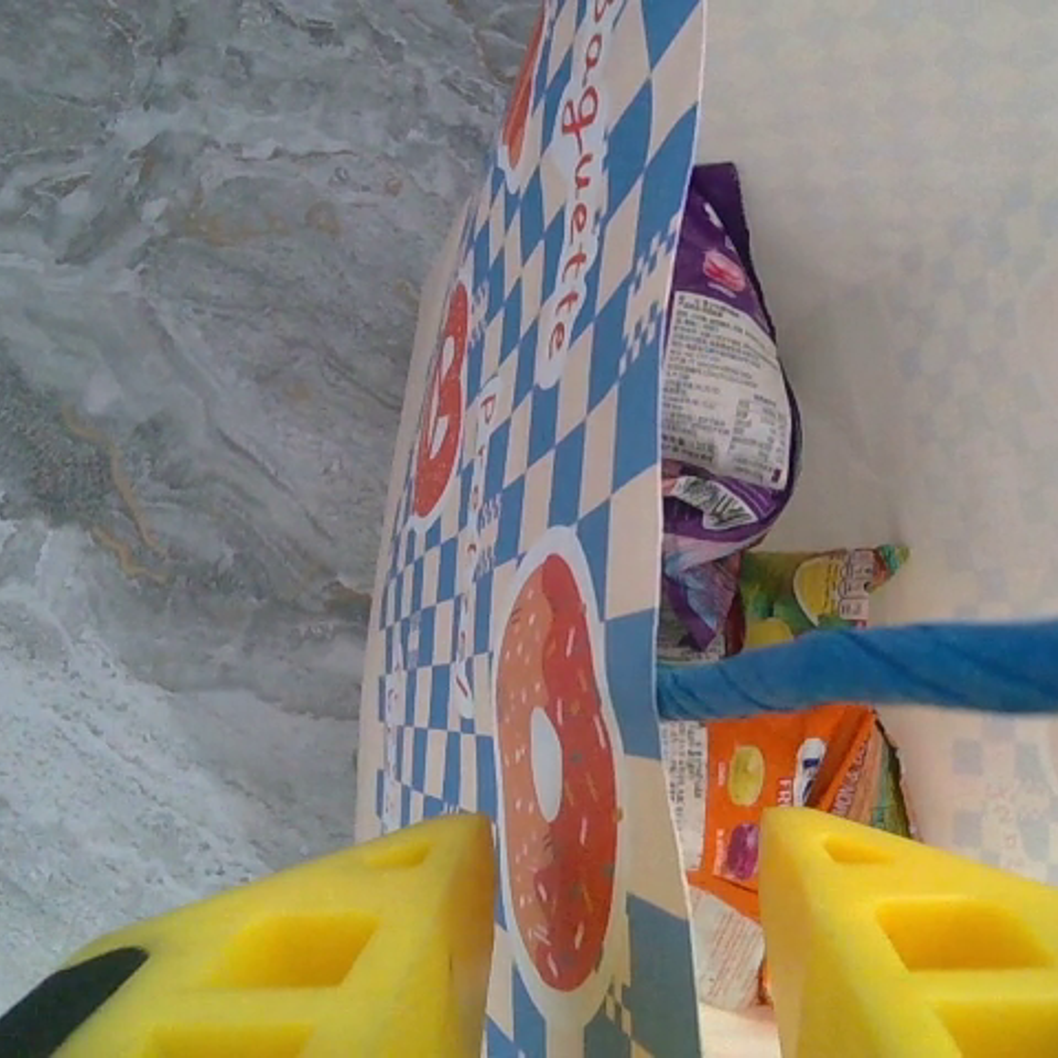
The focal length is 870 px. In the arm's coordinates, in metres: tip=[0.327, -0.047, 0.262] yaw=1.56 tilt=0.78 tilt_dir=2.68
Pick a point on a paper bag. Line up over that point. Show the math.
Paper bag: pixel (534, 728)
Where the gripper would land: (622, 856)
Error right in the picture ~ -0.005 m
Error up in the picture ~ 0.013 m
Picture right, in the arm's axes = (cos(yaw), sin(yaw)) = (cos(1.56), sin(1.56)) = (0.011, 1.000)
Picture up, in the arm's axes = (-sin(yaw), cos(yaw)) = (-1.000, 0.011)
Move = error right * picture right + error up * picture up = -0.005 * (0.011, 1.000) + 0.013 * (-1.000, 0.011) = (-0.013, -0.005) m
Goal = tip + move = (0.327, -0.047) + (-0.013, -0.005) = (0.314, -0.052) m
Distance to move = sqrt((-0.013)**2 + (-0.005)**2) = 0.014 m
Lined up before moving (within 0.02 m)? 0.014 < 0.02, so yes
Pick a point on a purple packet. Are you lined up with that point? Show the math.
Purple packet: pixel (721, 397)
Where the gripper would land: (622, 856)
Error right in the picture ~ 0.099 m
Error up in the picture ~ 0.122 m
Picture right, in the arm's axes = (cos(yaw), sin(yaw)) = (cos(1.56), sin(1.56)) = (0.011, 1.000)
Picture up, in the arm's axes = (-sin(yaw), cos(yaw)) = (-1.000, 0.011)
Move = error right * picture right + error up * picture up = 0.099 * (0.011, 1.000) + 0.122 * (-1.000, 0.011) = (-0.121, 0.100) m
Goal = tip + move = (0.327, -0.047) + (-0.121, 0.100) = (0.206, 0.053) m
Distance to move = sqrt((-0.121)**2 + 0.100**2) = 0.157 m
Lined up (within 0.02 m)? 0.157 >= 0.02, so no
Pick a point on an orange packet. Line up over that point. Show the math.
Orange packet: pixel (787, 783)
Where the gripper would land: (622, 856)
Error right in the picture ~ 0.118 m
Error up in the picture ~ -0.002 m
Picture right, in the arm's axes = (cos(yaw), sin(yaw)) = (cos(1.56), sin(1.56)) = (0.011, 1.000)
Picture up, in the arm's axes = (-sin(yaw), cos(yaw)) = (-1.000, 0.011)
Move = error right * picture right + error up * picture up = 0.118 * (0.011, 1.000) + (-0.002) * (-1.000, 0.011) = (0.003, 0.118) m
Goal = tip + move = (0.327, -0.047) + (0.003, 0.118) = (0.330, 0.071) m
Distance to move = sqrt(0.003**2 + 0.118**2) = 0.118 m
Lined up before moving (within 0.02 m)? 0.118 >= 0.02, so no
